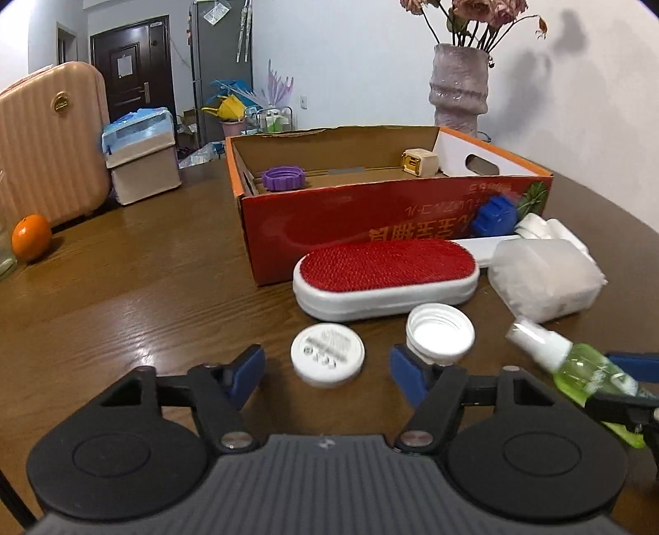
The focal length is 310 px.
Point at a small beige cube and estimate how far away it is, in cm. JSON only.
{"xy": [419, 163], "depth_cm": 40.1}
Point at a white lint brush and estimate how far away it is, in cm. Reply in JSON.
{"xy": [387, 278], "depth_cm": 18.5}
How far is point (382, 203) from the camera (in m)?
0.209
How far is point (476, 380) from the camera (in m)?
0.090
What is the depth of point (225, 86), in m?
2.083
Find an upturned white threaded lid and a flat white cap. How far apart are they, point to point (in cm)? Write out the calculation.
Upturned white threaded lid: pixel (440, 331), depth ≈ 16.4 cm
Flat white cap: pixel (328, 356), depth ≈ 15.8 cm
Gap across the image ≈ 6.4 cm
Depth gap = 16.4 - 15.8 = 0.6 cm
Straight-line distance = √(gap across the image² + depth gap²) = √(6.4² + 0.6²) = 6.4 cm
